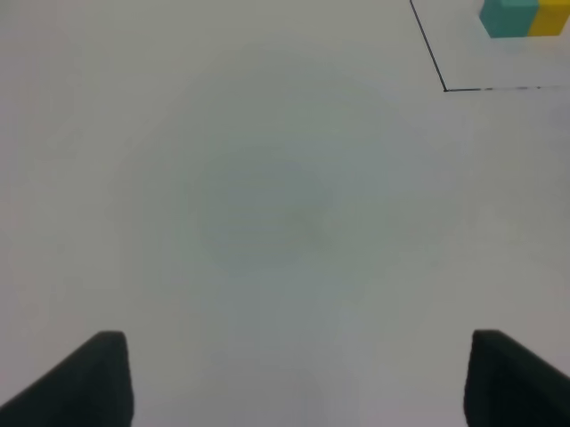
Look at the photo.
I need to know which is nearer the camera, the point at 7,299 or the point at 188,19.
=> point at 7,299
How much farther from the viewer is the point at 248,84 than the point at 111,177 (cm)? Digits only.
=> 7.6
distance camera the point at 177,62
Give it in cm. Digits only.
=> 53.8
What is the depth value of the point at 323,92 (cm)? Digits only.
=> 52.1
